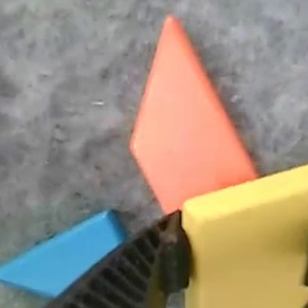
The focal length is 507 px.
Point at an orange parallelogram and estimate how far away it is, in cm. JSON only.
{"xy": [189, 120], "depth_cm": 13.3}
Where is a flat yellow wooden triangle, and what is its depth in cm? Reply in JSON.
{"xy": [267, 239], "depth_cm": 12.4}
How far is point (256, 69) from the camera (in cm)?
13.5
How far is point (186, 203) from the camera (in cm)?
11.8
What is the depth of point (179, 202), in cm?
13.6
